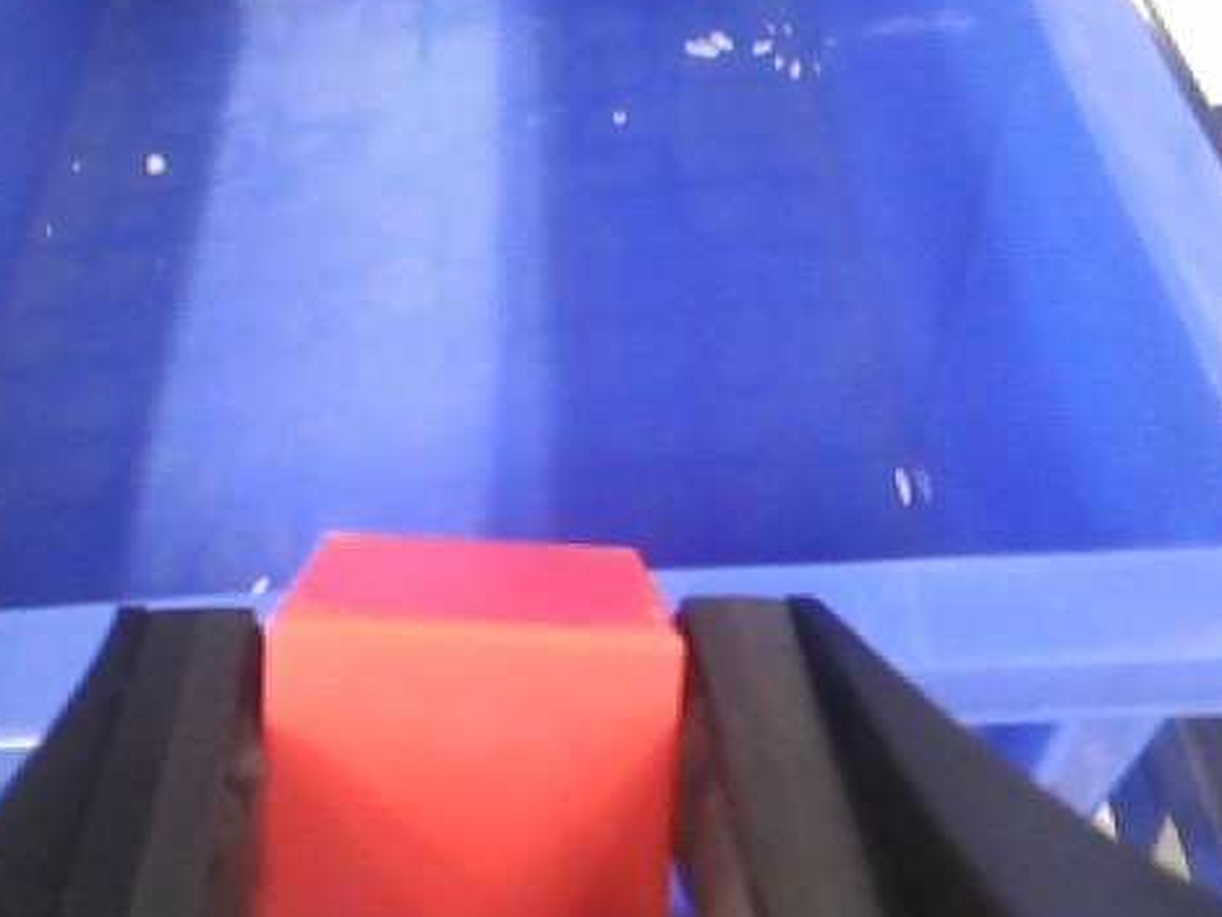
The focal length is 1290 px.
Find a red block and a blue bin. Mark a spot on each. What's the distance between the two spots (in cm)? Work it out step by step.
Red block: pixel (473, 717), depth ≈ 9.9 cm
Blue bin: pixel (178, 168), depth ≈ 52.2 cm
Difference across the image ≈ 15.1 cm
Depth difference = 52.2 - 9.9 = 42.3 cm
Total distance = sqrt(difference across the image^2 + depth difference^2) = sqrt(15.1^2 + 42.3^2) = 44.9 cm
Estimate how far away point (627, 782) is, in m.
0.101
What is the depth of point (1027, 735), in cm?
20.6
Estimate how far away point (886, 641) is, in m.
0.176
